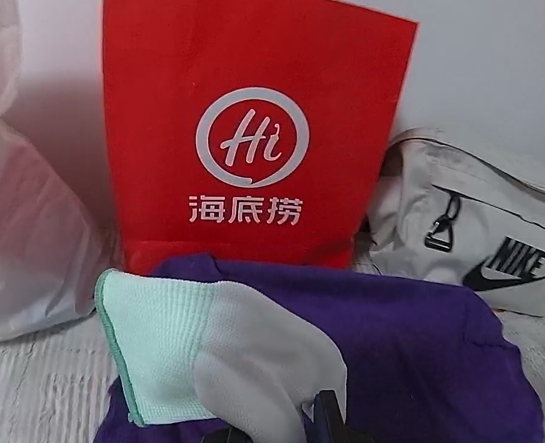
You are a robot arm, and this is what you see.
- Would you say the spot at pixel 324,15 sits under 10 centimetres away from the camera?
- no
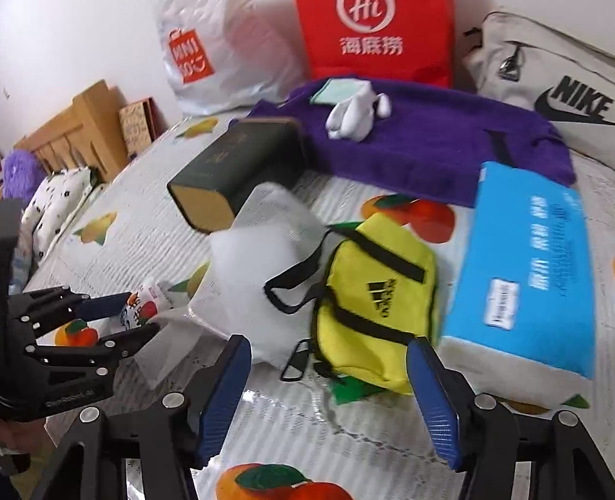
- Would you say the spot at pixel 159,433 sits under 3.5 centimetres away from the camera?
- no
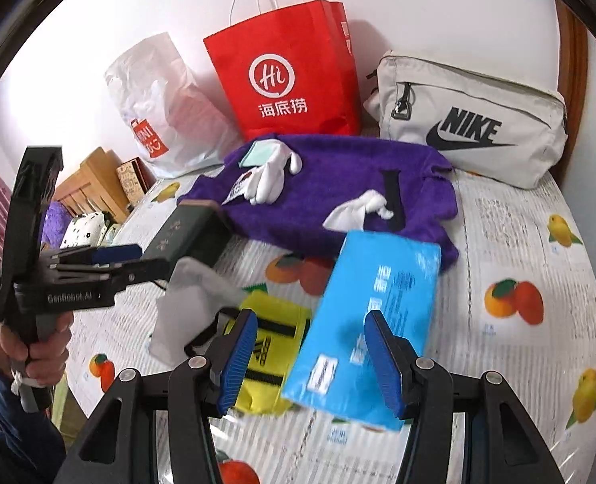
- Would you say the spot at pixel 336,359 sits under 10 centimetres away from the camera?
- no
